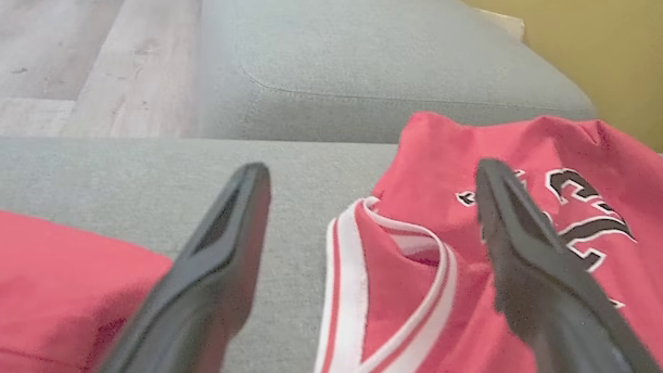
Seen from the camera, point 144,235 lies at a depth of 31.0 cm.
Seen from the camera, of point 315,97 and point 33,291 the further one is point 315,97.
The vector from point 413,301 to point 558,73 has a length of 71.9 cm.
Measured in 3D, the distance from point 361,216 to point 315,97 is 37.3 cm.
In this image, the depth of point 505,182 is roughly 9.4 cm.
